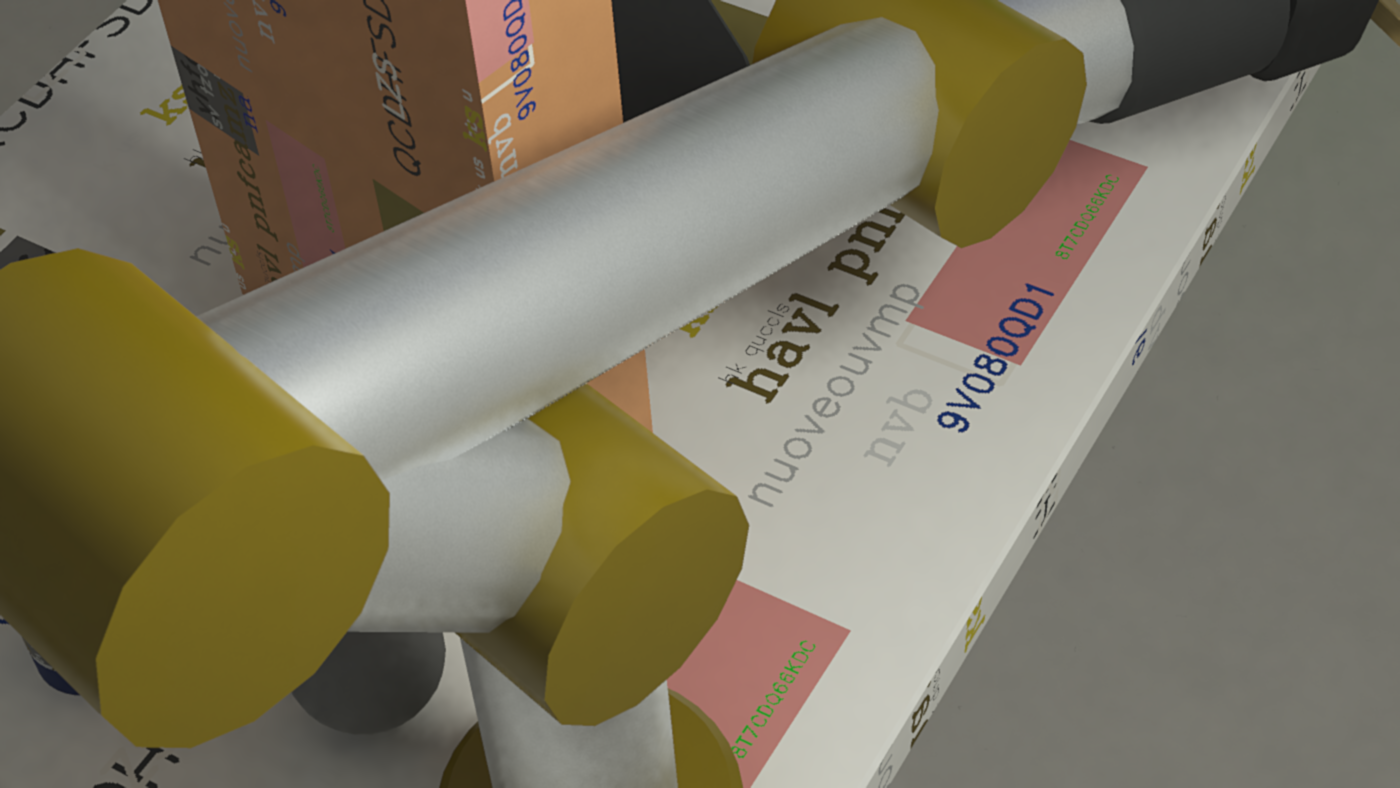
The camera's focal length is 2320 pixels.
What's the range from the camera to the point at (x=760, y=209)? 26.1 in.
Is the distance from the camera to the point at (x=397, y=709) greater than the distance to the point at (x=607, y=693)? Yes.
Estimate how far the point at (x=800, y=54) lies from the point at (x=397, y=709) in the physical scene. 10.4 in.
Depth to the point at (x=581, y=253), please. 23.6 in.
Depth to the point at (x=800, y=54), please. 28.4 in.
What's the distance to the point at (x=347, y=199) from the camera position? 31.6 in.
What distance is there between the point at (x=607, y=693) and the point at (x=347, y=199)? 9.5 in.
